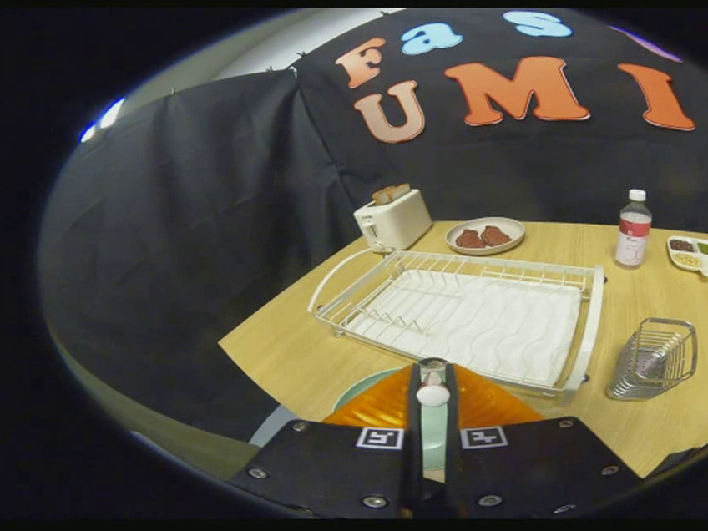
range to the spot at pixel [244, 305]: 943 mm
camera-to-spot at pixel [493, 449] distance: 49 mm
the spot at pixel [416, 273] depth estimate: 529 mm
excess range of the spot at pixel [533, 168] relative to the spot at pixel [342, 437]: 394 mm
